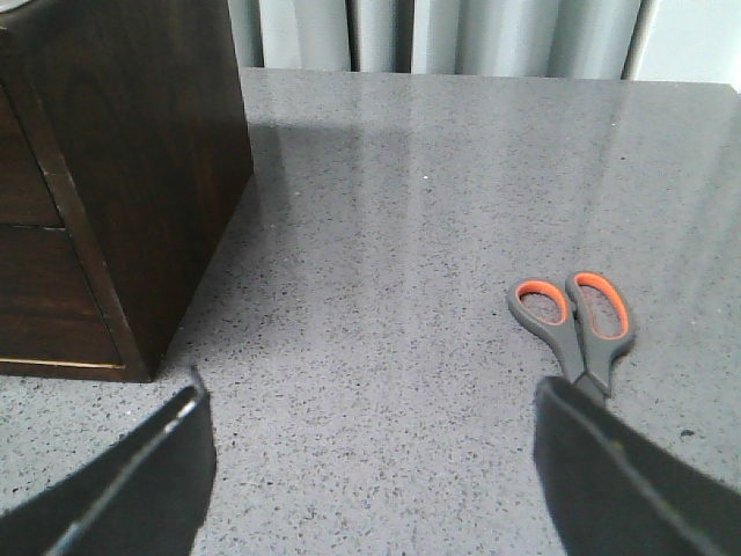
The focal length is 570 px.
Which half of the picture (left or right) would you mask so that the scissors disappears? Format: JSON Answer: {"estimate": "right"}
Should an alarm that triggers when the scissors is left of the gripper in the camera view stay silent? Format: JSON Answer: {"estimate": "yes"}
